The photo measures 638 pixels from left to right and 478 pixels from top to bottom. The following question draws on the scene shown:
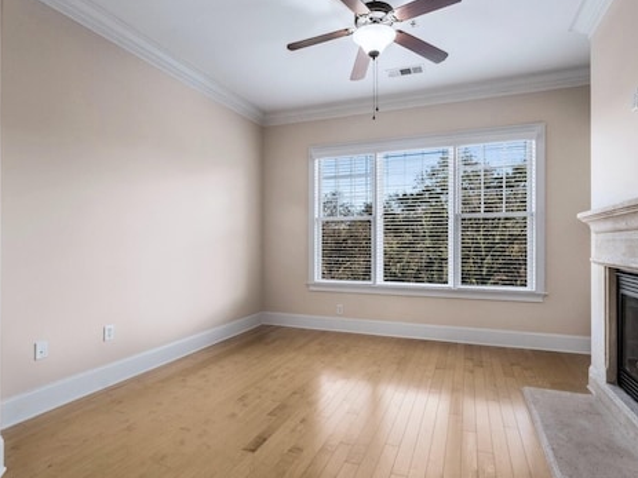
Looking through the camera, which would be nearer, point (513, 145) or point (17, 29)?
point (17, 29)

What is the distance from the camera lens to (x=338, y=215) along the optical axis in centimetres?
514

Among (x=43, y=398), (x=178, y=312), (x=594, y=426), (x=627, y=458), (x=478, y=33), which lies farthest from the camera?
(x=178, y=312)

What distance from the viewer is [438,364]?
3.63 m

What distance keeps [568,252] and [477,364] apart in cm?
162

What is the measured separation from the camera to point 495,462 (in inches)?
78.5

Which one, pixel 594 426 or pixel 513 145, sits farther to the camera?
pixel 513 145

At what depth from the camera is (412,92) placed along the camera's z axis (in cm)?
456

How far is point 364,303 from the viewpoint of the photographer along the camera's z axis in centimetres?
490

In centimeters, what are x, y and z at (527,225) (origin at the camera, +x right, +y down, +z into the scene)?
(237, -15, 414)

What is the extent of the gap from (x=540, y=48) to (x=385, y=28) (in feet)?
6.46

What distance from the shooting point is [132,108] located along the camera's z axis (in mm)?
3453

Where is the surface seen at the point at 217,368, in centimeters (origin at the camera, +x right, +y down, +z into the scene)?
(-96, 123, 358)

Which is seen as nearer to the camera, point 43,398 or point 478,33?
point 43,398

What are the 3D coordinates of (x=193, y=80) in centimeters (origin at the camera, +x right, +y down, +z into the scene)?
(-134, -170, 412)

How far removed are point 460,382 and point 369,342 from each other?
143 centimetres

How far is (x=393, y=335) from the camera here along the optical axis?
15.4ft

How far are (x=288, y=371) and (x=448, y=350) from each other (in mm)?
1816

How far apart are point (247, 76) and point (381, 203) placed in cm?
219

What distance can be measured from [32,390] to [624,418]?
12.6ft

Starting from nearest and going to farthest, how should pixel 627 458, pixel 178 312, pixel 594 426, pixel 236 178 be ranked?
pixel 627 458 < pixel 594 426 < pixel 178 312 < pixel 236 178

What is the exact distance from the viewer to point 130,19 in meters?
3.19

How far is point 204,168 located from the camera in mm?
4327
